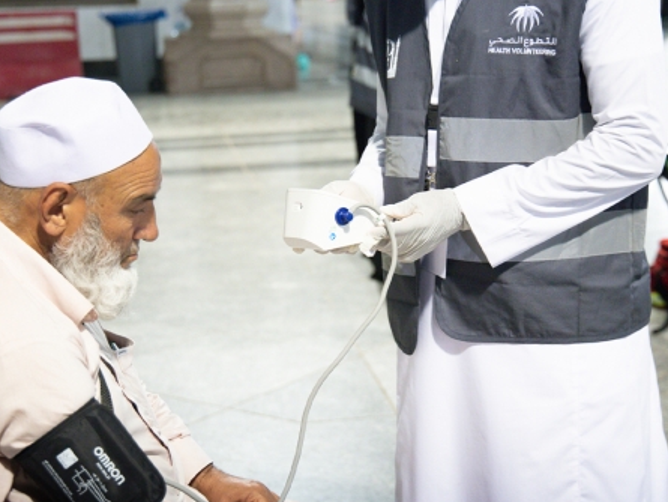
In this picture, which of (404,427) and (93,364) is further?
(404,427)

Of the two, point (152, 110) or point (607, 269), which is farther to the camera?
point (152, 110)

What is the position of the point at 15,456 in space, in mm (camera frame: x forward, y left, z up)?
(1424, 451, -290)

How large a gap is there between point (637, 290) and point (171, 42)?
11.8m

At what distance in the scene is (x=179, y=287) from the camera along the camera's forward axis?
5.21 meters

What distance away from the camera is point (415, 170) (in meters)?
1.96

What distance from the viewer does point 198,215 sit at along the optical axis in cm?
666

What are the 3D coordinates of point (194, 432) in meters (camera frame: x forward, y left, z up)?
(3.54, 0.49, -0.64)

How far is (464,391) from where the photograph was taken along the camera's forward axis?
6.58 ft

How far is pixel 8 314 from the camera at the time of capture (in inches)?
59.7

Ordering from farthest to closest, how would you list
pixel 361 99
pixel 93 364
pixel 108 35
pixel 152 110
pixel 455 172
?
1. pixel 108 35
2. pixel 152 110
3. pixel 361 99
4. pixel 455 172
5. pixel 93 364

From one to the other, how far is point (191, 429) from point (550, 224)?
2.06 meters

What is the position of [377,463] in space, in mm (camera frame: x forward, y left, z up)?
(3324, -143, -700)

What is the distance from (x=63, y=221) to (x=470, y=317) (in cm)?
78

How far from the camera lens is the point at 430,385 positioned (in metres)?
2.03

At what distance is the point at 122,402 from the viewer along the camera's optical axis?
1.72 meters

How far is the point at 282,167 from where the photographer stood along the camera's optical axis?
812 centimetres

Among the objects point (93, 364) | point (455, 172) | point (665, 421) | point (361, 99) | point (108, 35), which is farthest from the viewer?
point (108, 35)

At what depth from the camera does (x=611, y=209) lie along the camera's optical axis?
1907 mm

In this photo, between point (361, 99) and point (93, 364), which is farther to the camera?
point (361, 99)

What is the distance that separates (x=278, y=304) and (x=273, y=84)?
8827mm

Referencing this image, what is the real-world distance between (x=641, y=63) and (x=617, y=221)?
33 centimetres

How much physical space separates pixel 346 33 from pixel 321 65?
6.18 m
